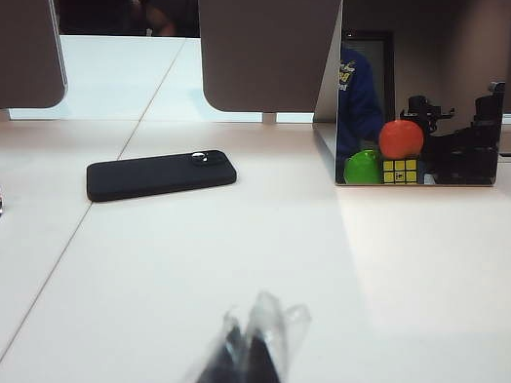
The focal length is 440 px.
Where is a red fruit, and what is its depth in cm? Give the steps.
Position in the image: (401, 138)
Opposite edges: (379, 139), (423, 139)
Size in pixels = 423 - 379 = 44 px
True size ≈ 5.2 cm
Distance = focal length × true size / size in pixels = 440 × 5.2 / 44 = 52.0 cm
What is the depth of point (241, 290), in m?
0.355
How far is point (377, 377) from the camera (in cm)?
28.7
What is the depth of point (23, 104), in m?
0.656
